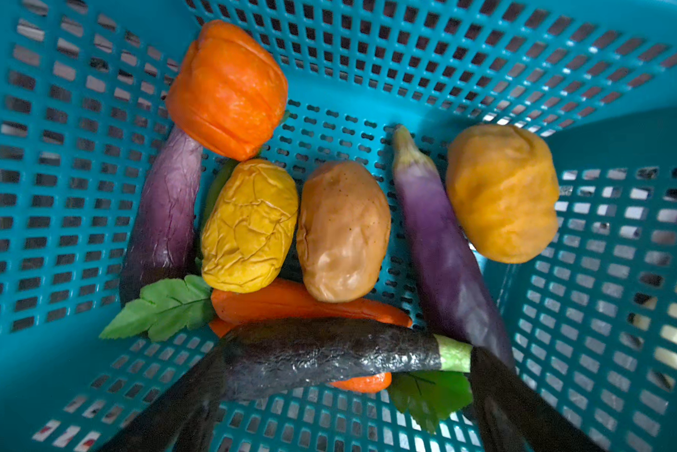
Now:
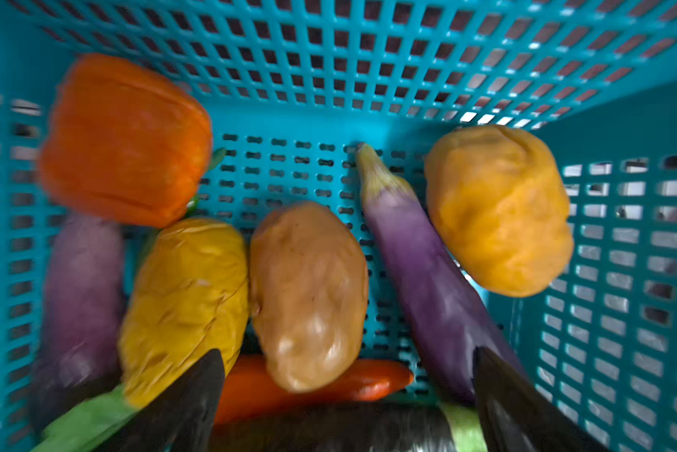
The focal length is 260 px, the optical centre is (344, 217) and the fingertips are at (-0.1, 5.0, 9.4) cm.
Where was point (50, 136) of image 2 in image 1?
[182, 75]
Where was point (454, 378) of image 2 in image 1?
[446, 315]
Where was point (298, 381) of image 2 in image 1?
[327, 292]
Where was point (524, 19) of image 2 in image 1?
[540, 43]
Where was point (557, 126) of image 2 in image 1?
[562, 136]
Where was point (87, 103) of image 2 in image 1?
[217, 55]
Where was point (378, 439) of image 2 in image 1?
[382, 342]
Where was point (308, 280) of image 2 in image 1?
[349, 214]
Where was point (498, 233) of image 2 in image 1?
[498, 205]
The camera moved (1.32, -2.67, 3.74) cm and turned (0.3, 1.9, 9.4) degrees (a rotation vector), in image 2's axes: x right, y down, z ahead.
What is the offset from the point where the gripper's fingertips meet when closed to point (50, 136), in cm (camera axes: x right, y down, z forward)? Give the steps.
Same point in image 1: (182, 75)
Lens distortion: small
Without the rotation = (182, 75) rotated by (-0.3, -1.9, -9.4) degrees = (149, 103)
Disparity in x = 149 - 50 = 99 px
Pixels from centre = 149 - 344 = -195 px
Depth = (focal length × move right - pixels from centre × move ahead) / disparity = (260 × 1.32 - (-195) × 3.74) / 99 = (343.2 - (-729.3)) / 99 = 1072.5 / 99 = 10.8 cm
Right of the camera ≈ -12.3 cm
Down from the camera ≈ -3.2 cm
From the fingertips = (right, down, depth) - fingertips = (-12.3, -3.2, 10.8) - (-0.1, 5.0, 9.4) = (-12.2, -8.2, 1.4) cm
If I closed now, would that point be between the fingertips? no
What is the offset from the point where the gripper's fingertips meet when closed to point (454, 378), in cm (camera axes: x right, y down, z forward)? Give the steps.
Same point in image 1: (446, 315)
Lens distortion: small
Without the rotation = (446, 315) rotated by (-0.3, -1.9, -9.4) degrees = (451, 298)
Disparity in y = 298 - 378 = -80 px
Pixels from centre = 298 - 217 = 81 px
Depth = (focal length × move down - pixels from centre × move ahead) / disparity = (260 × (-2.67) - 81 × 3.74) / (-80) = (-694.2 - 302.94) / (-80) = -997.14 / (-80) = 12.5 cm
Right of the camera ≈ 5.3 cm
Down from the camera ≈ 7.3 cm
From the fingertips = (right, down, depth) - fingertips = (5.3, 7.3, 12.5) - (-0.1, 5.0, 9.4) = (5.4, 2.3, 3.1) cm
If I closed now, would that point be between the fingertips? no
